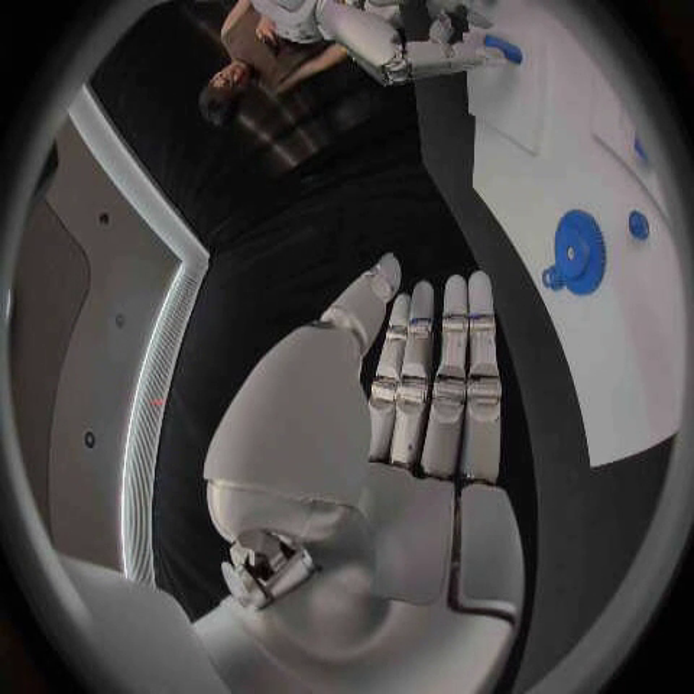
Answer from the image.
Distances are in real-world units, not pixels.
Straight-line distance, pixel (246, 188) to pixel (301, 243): 62 centimeters.
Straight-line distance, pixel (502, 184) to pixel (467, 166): 11 centimeters.
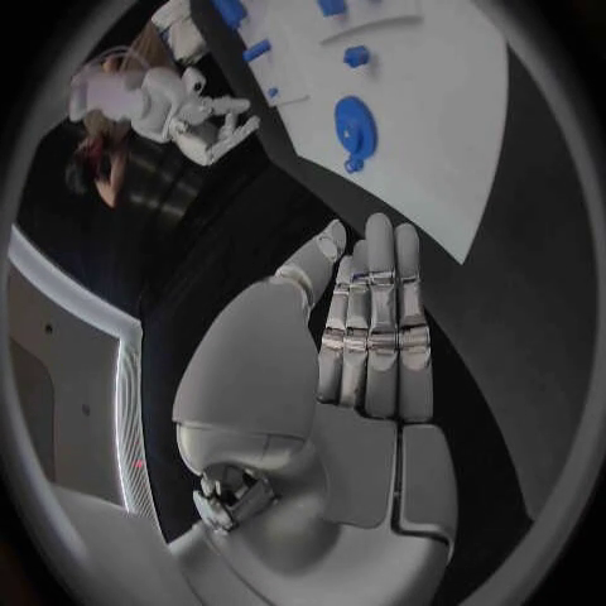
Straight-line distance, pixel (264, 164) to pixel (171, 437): 168 centimeters.
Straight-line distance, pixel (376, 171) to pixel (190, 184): 130 centimeters.
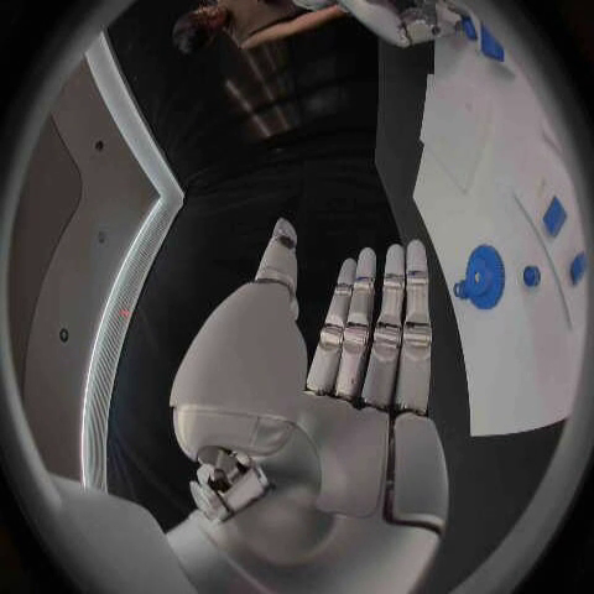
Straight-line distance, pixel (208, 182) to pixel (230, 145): 45 centimeters.
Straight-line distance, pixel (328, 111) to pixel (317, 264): 85 centimeters.
